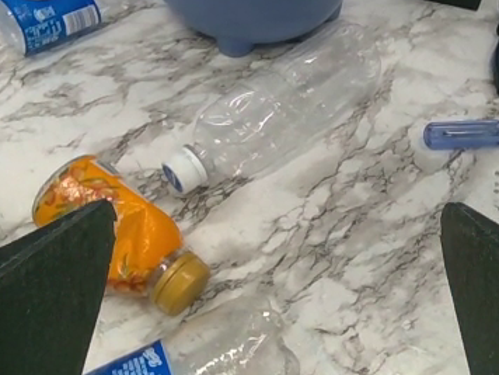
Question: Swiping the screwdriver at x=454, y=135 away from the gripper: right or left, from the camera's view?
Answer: right

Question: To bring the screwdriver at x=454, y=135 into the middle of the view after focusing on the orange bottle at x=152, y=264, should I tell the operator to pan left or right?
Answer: right

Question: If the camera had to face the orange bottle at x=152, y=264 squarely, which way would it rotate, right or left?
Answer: left

